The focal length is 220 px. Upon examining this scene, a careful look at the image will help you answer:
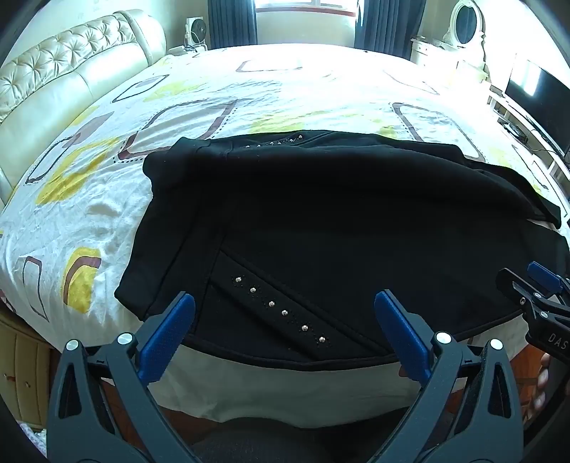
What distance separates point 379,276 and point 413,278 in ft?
0.116

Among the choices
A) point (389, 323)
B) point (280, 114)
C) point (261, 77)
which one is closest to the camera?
point (389, 323)

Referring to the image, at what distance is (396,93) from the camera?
0.463 m

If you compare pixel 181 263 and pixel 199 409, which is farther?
pixel 181 263

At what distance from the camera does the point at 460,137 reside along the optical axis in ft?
1.134

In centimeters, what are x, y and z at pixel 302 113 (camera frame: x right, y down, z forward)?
(3.2, -20.3, 34.0)

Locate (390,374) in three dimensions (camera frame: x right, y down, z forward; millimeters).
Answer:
(81, 109, 125)

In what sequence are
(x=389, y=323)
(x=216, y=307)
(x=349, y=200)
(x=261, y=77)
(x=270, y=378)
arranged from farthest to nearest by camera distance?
(x=261, y=77) → (x=349, y=200) → (x=216, y=307) → (x=270, y=378) → (x=389, y=323)

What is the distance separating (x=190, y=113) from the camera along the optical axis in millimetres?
365

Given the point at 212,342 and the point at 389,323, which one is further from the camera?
the point at 212,342

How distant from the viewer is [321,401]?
118 mm

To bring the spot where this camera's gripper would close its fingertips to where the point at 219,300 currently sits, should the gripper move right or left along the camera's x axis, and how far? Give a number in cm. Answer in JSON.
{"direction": "left", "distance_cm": 5.0}

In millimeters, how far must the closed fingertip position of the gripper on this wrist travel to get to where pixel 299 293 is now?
38

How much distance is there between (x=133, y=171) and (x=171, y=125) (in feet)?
0.434

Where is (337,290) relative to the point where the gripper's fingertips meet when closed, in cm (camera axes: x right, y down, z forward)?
(4.3, 1.2, 3.6)

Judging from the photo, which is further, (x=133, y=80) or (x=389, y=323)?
(x=133, y=80)

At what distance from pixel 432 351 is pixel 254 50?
1.331 meters

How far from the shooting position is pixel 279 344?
0.465ft

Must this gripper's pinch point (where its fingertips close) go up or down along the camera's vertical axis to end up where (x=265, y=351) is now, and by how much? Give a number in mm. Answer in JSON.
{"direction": "down", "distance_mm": 51}

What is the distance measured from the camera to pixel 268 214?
0.679ft

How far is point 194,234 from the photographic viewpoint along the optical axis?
0.192 meters

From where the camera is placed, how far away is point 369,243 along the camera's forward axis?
190 millimetres

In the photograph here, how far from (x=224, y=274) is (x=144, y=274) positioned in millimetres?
77

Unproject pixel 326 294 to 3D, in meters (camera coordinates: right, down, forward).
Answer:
(0.033, 0.050, 0.164)

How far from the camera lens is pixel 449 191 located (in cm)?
20.7

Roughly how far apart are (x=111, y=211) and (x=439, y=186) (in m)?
0.406

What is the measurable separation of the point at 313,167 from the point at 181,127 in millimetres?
272
